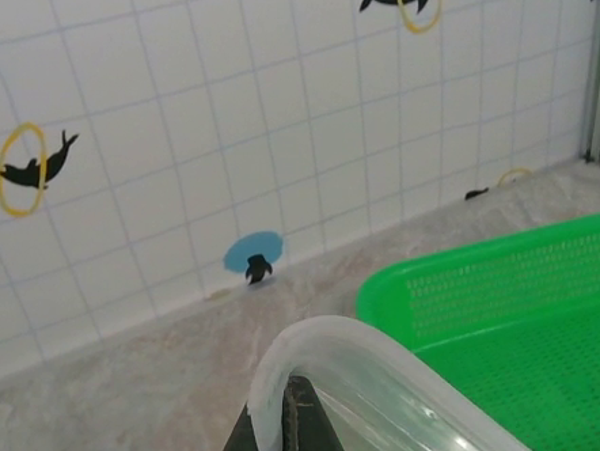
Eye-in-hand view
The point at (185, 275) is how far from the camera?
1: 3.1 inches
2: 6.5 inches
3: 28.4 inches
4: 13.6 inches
3
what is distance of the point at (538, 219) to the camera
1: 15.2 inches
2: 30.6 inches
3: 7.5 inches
2
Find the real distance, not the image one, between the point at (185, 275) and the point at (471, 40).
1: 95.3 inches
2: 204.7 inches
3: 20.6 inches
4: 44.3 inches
3
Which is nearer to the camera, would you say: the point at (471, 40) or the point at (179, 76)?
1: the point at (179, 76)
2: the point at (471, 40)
1
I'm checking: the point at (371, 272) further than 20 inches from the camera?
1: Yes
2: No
1
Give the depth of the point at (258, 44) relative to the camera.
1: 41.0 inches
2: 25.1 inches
2
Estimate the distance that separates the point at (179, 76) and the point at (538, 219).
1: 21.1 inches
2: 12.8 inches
1
